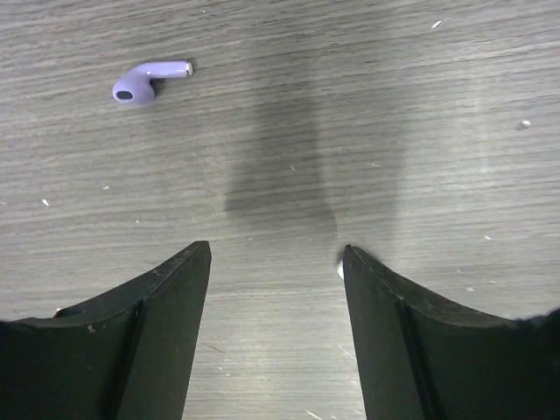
Euclidean distance, fingertips → the lilac earbud? Roughly is fine. Don't use digits. -> nine centimetres
